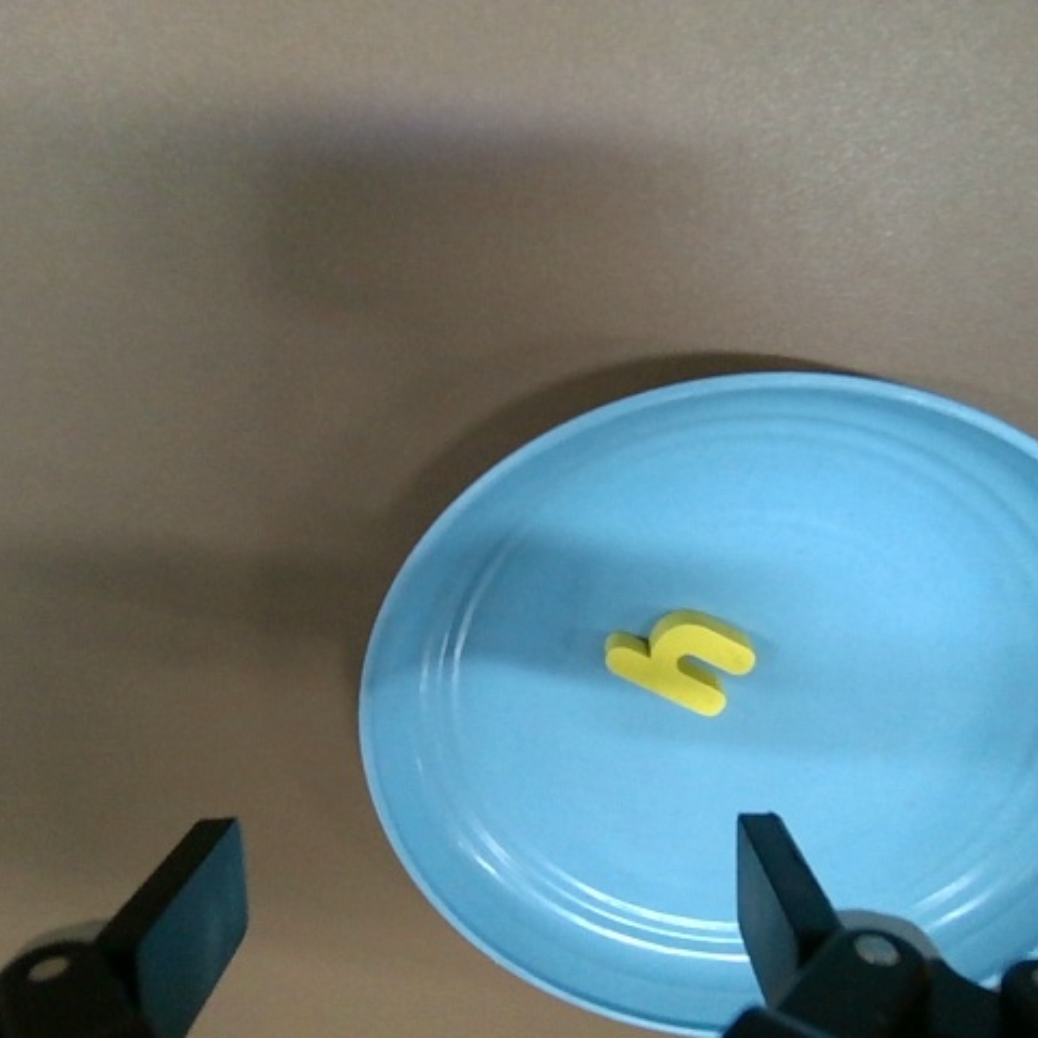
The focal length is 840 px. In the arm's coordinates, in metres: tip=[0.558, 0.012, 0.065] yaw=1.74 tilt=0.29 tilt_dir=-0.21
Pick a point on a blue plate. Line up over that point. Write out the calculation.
Blue plate: pixel (959, 712)
Going straight down, the gripper lands at: (529, 660)
Offset right in the image ≈ 0.112 m
Offset up in the image ≈ -0.012 m
Image right, in the arm's axes = (cos(yaw), sin(yaw)) = (cos(1.74), sin(1.74)) = (-0.168, 0.986)
Image up, in the arm's axes = (-sin(yaw), cos(yaw)) = (-0.986, -0.168)
Move = offset right × image right + offset up × image up = 0.112 × (-0.168, 0.986) + (-0.012) × (-0.986, -0.168) = (-0.007, 0.112) m
Goal = tip + move = (0.558, 0.012) + (-0.007, 0.112) = (0.551, 0.124) m
Length of the move = √((-0.007)² + 0.112²) = 0.112 m
Lined up before the move (within 0.02 m)? 0.112 ≥ 0.02, so no
